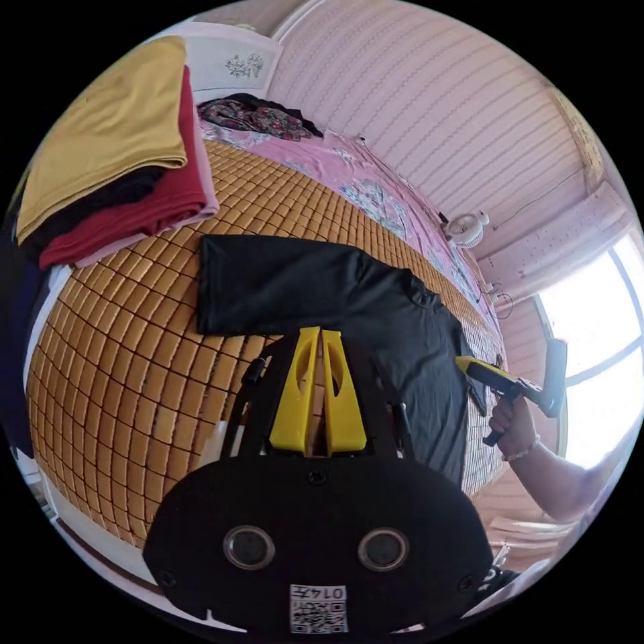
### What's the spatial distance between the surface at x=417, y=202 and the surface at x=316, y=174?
81.6 cm

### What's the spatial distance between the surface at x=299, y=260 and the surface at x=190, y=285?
17.4 cm

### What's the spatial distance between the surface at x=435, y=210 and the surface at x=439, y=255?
76.5 cm

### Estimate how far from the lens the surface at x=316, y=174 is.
47.7 cm

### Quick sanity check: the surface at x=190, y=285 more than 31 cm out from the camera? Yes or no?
no

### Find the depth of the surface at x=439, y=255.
74.3 cm

